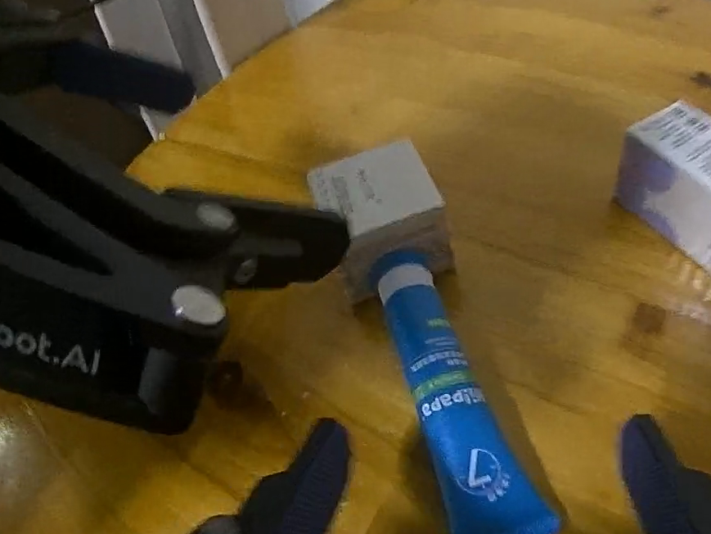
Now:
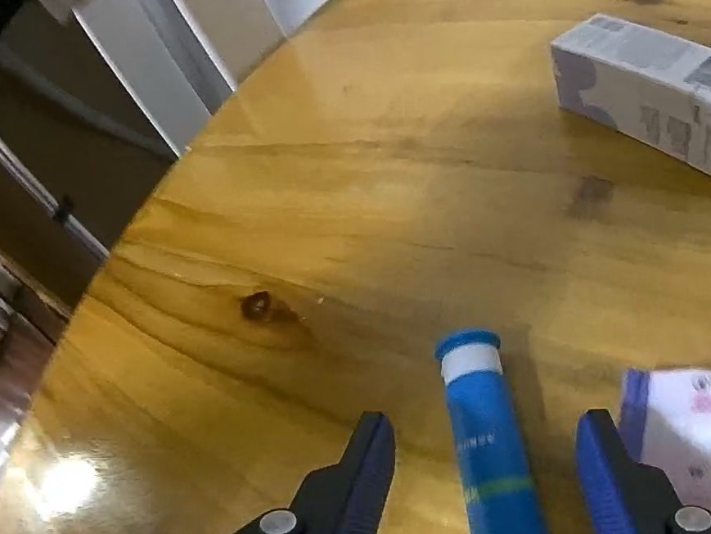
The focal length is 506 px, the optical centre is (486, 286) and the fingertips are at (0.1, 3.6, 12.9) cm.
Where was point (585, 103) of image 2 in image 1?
[646, 205]
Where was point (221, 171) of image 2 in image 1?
[193, 176]
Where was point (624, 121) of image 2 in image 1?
[688, 239]
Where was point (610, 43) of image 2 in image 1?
[696, 149]
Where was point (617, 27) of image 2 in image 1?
[701, 127]
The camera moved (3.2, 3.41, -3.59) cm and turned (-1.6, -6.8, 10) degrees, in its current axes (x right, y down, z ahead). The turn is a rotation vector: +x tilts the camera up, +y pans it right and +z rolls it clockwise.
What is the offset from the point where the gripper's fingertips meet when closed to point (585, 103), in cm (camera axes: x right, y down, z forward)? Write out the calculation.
Match in image 1: (646, 205)
Lens distortion: small
With the camera's turn undone = (646, 205) rotated by (1.6, 6.8, -10) degrees = (697, 153)
Shift in x = 697 − 585 = 112 px
Pixels from centre = 697 − 486 = 211 px
Depth = (focal length × move right − pixels from centre × move ahead) / shift = (506 × 3.2 − 211 × (-3.59)) / 112 = (1619.2 − (-757.49)) / 112 = 2376.69 / 112 = 21.2 cm
Right of the camera ≈ 4.4 cm
Down from the camera ≈ -8.2 cm
From the fingertips = (right, down, depth) − fingertips = (4.4, -8.2, 21.2) − (0.1, 3.6, 12.9) = (4.3, -11.8, 8.3) cm
Would closing now pinch that exact spot? no
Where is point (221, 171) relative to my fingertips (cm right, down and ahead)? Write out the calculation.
Match in image 1: (193, 176)
Lens distortion: too large to triangulate
Estimated depth ≈ 28.0 cm
Right of the camera ≈ -16.6 cm
Down from the camera ≈ -7.2 cm
From the fingertips = (right, down, depth) − fingertips = (-16.6, -7.2, 28.0) − (0.1, 3.6, 12.9) = (-16.7, -10.8, 15.1) cm
Would closing now pinch that exact spot? no
